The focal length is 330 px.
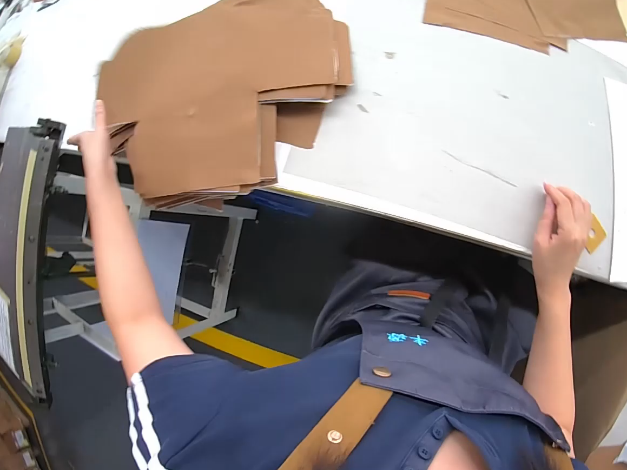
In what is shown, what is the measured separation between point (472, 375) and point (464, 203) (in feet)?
0.746

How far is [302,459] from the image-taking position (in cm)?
17.7

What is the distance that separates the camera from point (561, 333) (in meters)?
0.332

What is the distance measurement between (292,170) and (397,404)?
0.336 meters

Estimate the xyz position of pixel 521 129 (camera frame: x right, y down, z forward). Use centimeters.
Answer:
(28.3, -15.0, 37.7)

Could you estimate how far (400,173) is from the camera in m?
0.422

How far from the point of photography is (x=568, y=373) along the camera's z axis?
325 mm

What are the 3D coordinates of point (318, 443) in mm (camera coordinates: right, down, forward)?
(0, 137, 189)

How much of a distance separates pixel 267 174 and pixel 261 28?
0.230 meters

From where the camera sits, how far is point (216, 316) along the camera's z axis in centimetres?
113.0

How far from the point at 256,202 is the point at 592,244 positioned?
1037 mm

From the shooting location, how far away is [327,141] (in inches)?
17.65

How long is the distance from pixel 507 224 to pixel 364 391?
11.69 inches

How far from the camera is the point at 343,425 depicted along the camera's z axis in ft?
0.677

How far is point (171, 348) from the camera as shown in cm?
31.4

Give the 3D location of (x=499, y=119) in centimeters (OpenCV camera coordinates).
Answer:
(25.1, -16.3, 38.6)

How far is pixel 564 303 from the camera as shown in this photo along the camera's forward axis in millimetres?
335
